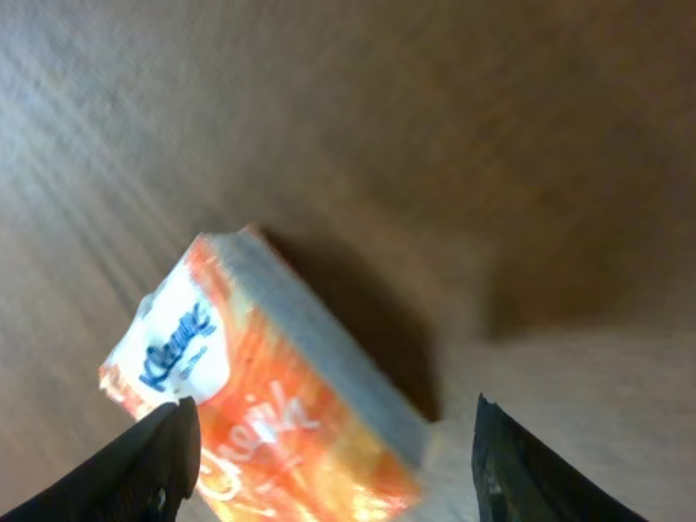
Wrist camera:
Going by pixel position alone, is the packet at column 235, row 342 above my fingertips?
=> Yes.
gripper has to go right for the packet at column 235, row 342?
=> No
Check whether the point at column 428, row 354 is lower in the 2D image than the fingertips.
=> No.
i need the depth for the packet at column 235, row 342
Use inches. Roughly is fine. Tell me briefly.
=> Somewhere near 4 inches.
